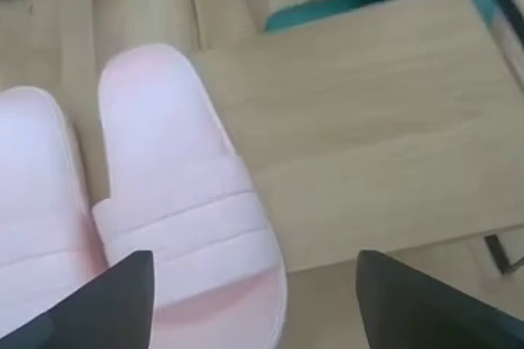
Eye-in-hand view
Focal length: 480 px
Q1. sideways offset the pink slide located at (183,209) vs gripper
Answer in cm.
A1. 2.9 centimeters left

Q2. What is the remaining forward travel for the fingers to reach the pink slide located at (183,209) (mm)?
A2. 155 millimeters

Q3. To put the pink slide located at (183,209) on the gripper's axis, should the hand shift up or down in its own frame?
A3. down

